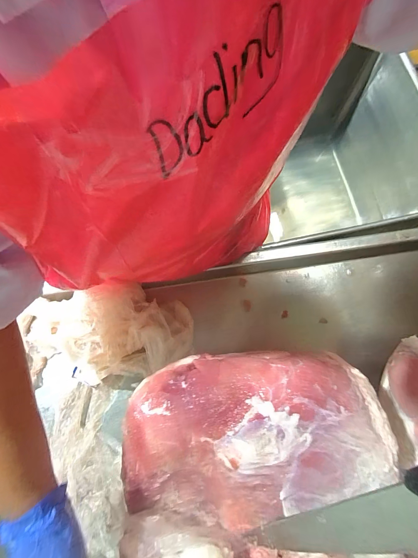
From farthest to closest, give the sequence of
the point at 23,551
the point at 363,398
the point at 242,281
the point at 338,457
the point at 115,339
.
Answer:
the point at 242,281, the point at 115,339, the point at 363,398, the point at 338,457, the point at 23,551

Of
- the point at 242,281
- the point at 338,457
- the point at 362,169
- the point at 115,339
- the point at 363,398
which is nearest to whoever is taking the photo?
the point at 338,457

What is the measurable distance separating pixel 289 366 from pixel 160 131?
27.2cm

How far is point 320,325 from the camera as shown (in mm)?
497

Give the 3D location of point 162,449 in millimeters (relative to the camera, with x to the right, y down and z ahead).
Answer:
(-50, 184, 283)

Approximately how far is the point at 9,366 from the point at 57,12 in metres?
0.266

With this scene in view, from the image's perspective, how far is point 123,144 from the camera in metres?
0.126

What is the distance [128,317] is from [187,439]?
22.3cm

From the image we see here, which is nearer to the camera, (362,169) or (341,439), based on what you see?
(341,439)

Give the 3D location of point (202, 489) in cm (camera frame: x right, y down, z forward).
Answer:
(-0.7, 22.7, 28.2)

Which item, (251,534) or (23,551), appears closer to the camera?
(23,551)

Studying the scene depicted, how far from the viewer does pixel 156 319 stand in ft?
1.469

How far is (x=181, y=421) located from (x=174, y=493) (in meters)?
0.080

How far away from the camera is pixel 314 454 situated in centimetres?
26.2

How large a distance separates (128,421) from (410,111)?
116.9 centimetres

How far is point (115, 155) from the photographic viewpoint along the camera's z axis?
0.428 feet

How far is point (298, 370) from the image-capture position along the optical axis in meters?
0.298

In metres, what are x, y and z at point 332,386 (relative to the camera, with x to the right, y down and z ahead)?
(0.135, 0.117, 0.285)

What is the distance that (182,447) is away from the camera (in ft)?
0.923

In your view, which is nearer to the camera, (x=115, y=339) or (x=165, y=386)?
(x=165, y=386)

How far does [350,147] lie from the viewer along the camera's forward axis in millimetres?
1246

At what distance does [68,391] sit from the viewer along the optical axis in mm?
460

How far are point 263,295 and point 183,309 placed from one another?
157 millimetres
